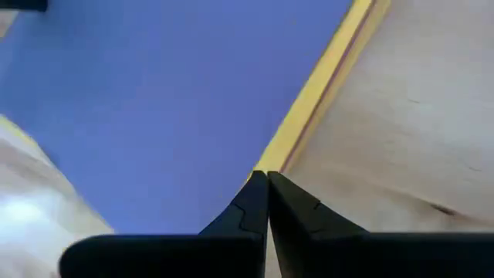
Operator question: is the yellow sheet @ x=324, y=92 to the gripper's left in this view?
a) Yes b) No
b) No
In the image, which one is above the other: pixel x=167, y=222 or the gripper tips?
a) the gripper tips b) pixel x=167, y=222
a) the gripper tips
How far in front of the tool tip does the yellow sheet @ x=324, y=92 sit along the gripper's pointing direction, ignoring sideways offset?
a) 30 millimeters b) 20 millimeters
a) 30 millimeters
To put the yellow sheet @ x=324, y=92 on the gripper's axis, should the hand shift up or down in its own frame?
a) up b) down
a) up
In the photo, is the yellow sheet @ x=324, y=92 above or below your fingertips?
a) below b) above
b) above
